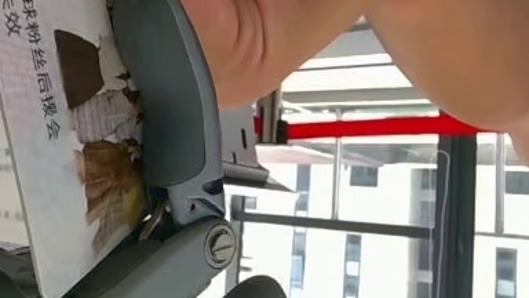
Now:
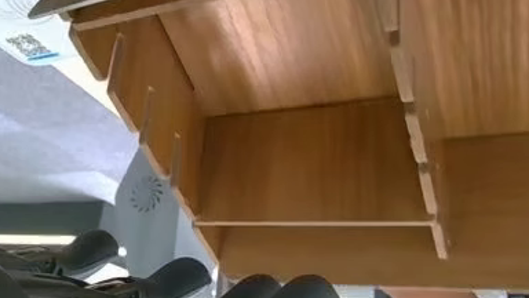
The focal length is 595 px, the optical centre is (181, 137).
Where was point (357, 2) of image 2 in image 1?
out of view
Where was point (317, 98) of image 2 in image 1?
out of view
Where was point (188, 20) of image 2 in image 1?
out of view
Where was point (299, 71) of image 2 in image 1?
out of view
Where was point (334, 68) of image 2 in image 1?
out of view
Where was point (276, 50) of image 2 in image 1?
out of view
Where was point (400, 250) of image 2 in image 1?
out of view
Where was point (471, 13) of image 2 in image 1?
out of view
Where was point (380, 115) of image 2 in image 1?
out of view
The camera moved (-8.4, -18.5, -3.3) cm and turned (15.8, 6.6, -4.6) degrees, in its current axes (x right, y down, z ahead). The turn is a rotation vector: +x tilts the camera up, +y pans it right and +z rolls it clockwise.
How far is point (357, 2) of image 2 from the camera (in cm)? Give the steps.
Match in image 1: out of view, so can't triangulate
Estimated depth ~ 21.0 cm
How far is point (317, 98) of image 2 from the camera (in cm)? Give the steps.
Match in image 1: out of view, so can't triangulate
Estimated depth ~ 24.4 cm
